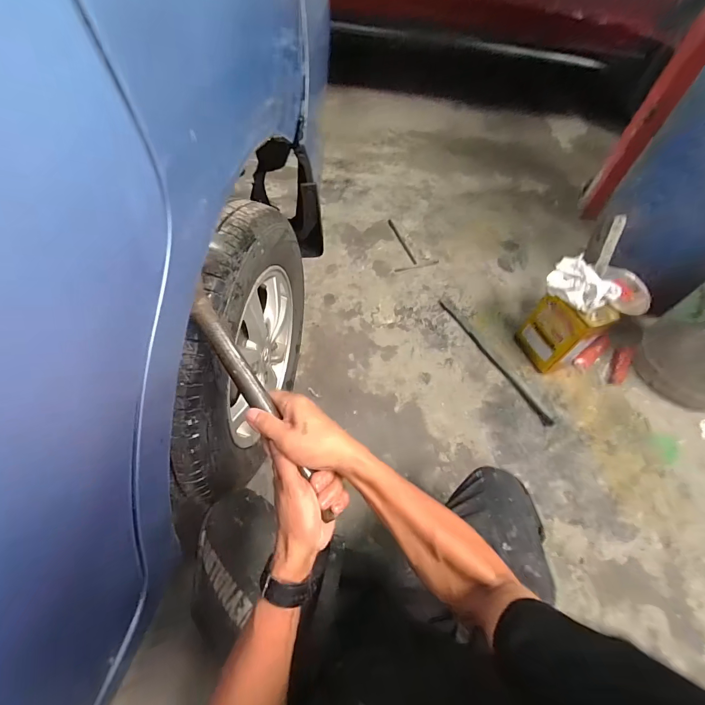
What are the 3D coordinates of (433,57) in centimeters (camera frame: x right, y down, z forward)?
(43.7, -160.6, 194.0)

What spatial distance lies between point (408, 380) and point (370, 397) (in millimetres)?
140

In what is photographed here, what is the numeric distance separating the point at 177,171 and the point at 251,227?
10.99 inches

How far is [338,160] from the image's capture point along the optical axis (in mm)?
2022

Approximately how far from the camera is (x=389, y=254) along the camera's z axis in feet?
4.917

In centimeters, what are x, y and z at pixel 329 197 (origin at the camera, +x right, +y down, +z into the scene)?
(-10.9, -71.8, 163.7)

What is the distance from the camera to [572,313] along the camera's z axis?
101.5cm

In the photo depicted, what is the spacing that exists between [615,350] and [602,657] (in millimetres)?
1226

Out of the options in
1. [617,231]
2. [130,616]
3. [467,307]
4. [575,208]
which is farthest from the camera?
[575,208]

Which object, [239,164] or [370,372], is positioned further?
[370,372]

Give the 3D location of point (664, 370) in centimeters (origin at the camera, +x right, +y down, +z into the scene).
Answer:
(96.4, 5.8, 110.2)

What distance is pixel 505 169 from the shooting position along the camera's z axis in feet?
6.011

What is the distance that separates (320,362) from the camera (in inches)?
46.17

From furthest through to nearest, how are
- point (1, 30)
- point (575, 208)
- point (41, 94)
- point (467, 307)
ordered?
point (575, 208)
point (467, 307)
point (41, 94)
point (1, 30)

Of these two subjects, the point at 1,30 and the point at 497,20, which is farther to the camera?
the point at 497,20

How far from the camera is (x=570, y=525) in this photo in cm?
89.1

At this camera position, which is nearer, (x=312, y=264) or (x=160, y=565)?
(x=160, y=565)

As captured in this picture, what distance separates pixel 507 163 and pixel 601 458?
1.510m

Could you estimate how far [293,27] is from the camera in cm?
54.3

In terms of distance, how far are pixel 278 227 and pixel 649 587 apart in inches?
43.54

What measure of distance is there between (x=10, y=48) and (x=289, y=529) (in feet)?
1.367

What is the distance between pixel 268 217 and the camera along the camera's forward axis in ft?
2.072

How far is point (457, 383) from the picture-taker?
116.3 cm
